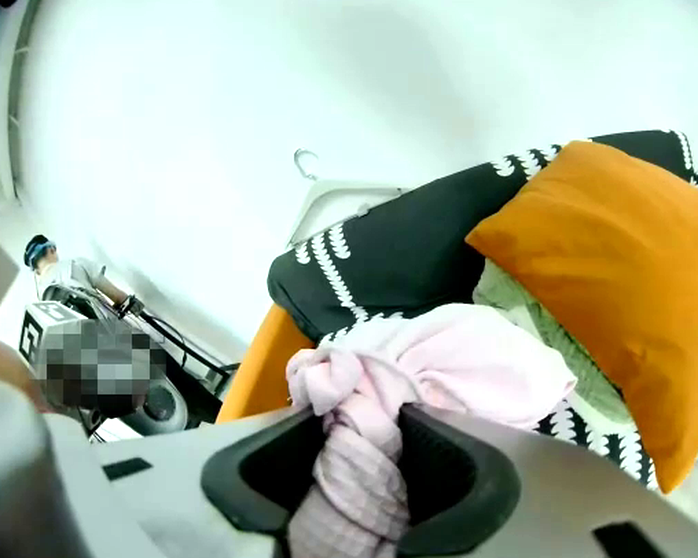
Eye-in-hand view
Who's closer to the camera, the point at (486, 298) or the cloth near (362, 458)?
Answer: the cloth near (362, 458)
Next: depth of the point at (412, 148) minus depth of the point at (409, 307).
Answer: -15.2 cm
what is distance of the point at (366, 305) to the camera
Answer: 64.0 cm
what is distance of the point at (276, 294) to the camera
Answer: 69.5 cm
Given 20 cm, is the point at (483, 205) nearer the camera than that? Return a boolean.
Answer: false
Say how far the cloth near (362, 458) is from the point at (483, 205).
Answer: 52.0 cm
